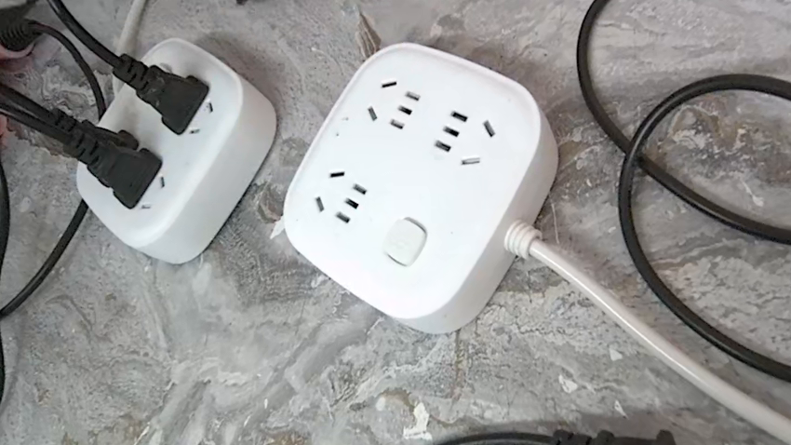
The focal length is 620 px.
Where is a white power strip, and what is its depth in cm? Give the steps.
Position in the image: (429, 162)
Endpoints: (358, 295), (487, 70)
Apparent size = √((487 - 358)² + (295 - 70)²) = 259 px
Physical size ≈ 9.7 cm
Depth = focal length × physical size / apparent size = 620 × 9.7 / 259 = 23.2 cm
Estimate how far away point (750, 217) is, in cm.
21.9
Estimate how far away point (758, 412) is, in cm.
19.5
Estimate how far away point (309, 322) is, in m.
0.285
